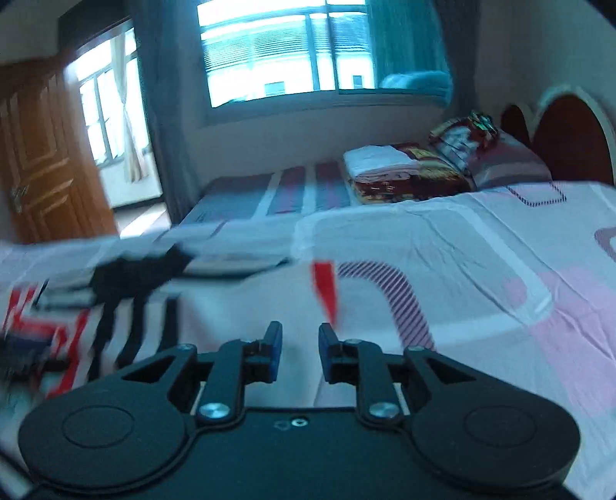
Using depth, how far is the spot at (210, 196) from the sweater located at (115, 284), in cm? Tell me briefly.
Just about 126.4 cm.

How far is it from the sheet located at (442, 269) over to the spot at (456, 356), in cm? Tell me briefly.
roughly 11.2 cm

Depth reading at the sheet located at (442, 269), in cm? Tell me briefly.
About 27.1 cm from the camera.

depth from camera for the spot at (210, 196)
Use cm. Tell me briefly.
146.2 cm, roughly.

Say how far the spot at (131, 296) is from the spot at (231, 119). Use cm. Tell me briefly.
It's about 168.4 cm.

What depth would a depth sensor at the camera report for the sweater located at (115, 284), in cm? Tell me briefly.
It's roughly 29.1 cm from the lens.

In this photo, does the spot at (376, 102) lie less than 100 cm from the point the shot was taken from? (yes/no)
No

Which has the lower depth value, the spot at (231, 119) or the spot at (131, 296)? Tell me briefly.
the spot at (131, 296)

